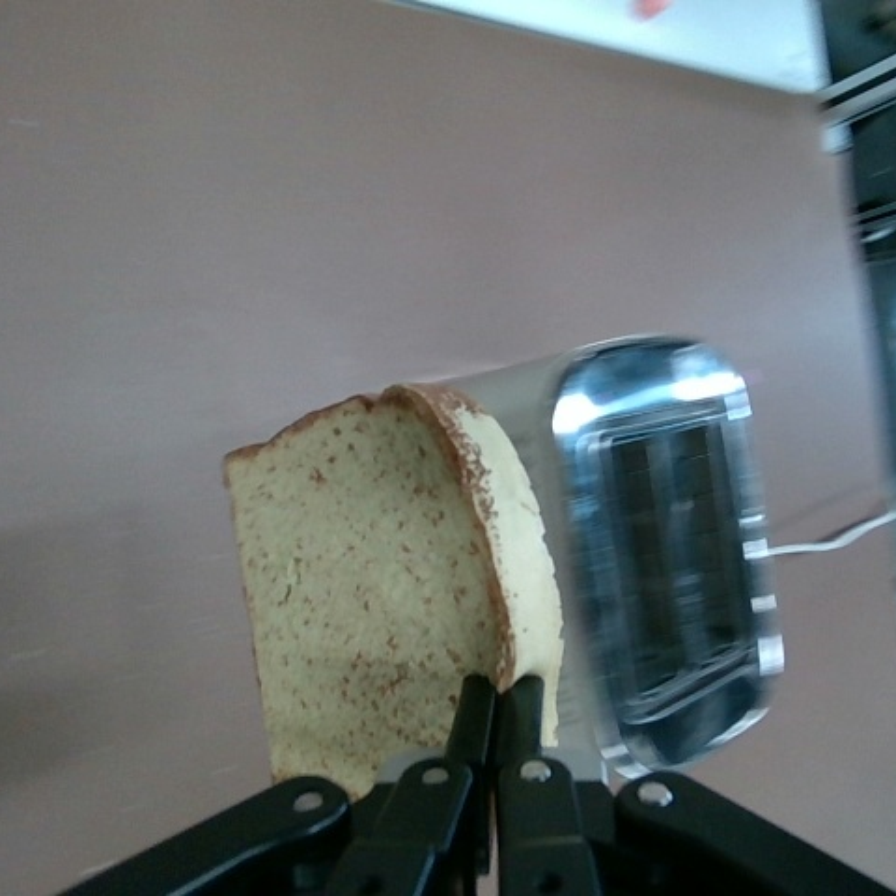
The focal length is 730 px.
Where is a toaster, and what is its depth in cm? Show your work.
Location: (626, 430)
Opposite edges: (587, 346), (708, 752)
Apparent size = √((708 - 587)² + (752 - 346)²) = 424 px
Real size ≈ 24.7 cm
Depth = focal length × real size / apparent size = 730 × 24.7 / 424 = 42.5 cm
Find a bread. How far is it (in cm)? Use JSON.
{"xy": [398, 568], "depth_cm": 17.5}
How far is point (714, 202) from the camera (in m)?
0.736
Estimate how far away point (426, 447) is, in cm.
17.1
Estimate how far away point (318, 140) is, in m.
0.487
